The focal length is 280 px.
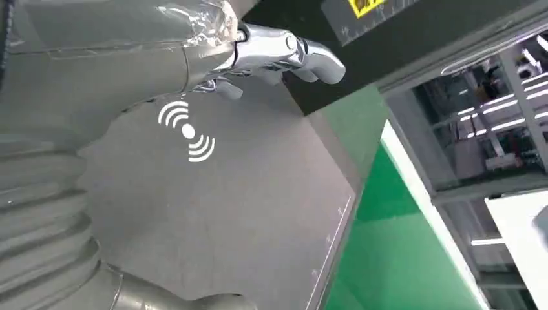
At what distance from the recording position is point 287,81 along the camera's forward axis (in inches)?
13.64

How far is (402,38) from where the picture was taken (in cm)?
26.6

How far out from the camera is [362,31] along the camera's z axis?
277 millimetres

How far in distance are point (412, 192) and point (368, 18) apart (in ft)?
2.393

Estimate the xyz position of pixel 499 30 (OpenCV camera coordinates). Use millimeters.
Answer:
(1247, -715, 1548)

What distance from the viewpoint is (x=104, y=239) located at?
158 millimetres

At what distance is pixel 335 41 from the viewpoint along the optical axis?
294 mm

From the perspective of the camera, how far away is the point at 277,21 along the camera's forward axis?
311 mm

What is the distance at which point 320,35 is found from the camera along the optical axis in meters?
0.298

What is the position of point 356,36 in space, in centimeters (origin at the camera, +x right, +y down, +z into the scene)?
(7.9, -12.3, 28.2)

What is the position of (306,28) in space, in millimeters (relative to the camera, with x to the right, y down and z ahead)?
(30, -139, 300)

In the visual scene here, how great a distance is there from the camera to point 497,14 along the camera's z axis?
8.93 inches

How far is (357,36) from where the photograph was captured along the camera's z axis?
282mm
